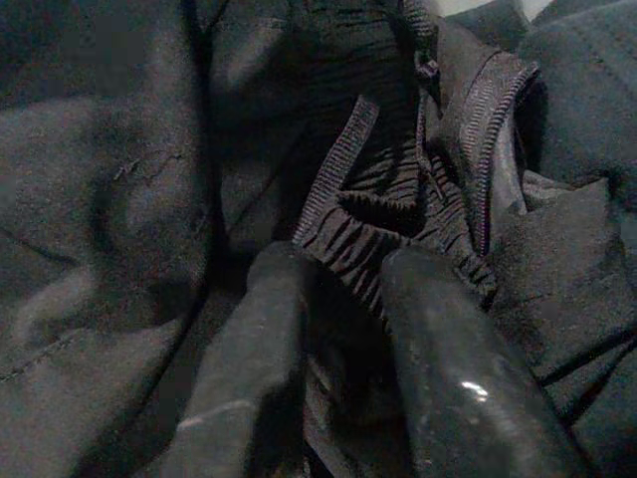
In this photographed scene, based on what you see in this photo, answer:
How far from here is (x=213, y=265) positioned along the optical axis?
0.11 meters

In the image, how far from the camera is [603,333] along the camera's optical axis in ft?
0.26

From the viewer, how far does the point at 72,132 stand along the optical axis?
91mm

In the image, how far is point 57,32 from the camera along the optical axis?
0.09m

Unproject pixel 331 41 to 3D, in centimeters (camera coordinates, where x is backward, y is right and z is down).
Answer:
(-11.1, 0.3, -5.6)

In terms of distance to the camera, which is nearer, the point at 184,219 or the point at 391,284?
the point at 391,284

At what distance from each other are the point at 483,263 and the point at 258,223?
0.06 meters

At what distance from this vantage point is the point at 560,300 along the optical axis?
0.08m

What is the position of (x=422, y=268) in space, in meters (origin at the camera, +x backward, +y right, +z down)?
(-0.069, 0.017, 0.005)

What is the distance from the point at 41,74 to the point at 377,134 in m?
0.08

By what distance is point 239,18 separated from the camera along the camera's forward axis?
0.10 meters

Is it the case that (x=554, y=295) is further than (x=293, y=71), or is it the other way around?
(x=293, y=71)

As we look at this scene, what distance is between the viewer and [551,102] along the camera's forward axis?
9.8 centimetres

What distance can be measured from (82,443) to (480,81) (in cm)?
13.7

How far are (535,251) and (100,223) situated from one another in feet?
0.32

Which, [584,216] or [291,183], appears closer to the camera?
[584,216]

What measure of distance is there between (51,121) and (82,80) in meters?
0.02

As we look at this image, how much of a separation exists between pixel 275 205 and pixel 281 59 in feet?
0.13

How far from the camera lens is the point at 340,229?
0.10 meters

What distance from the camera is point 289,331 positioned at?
64mm

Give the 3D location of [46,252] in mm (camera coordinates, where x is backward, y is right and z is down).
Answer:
(-98, -67, 3)
